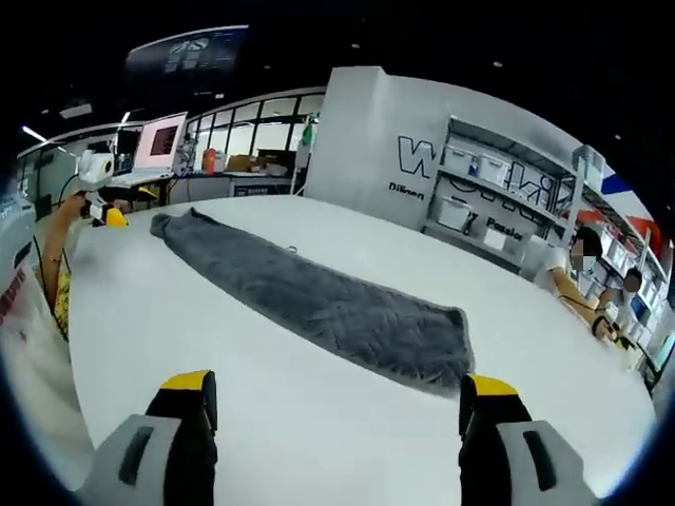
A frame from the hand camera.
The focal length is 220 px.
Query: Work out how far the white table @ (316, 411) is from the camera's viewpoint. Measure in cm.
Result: 16.4 cm
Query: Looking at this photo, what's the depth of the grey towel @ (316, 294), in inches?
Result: 12.5 in
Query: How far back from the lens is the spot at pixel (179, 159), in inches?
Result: 115.1 in
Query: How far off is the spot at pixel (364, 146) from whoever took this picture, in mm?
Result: 2413 mm
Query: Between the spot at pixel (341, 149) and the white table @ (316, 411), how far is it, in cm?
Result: 291.5 cm
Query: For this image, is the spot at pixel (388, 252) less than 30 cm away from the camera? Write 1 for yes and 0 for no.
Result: 0
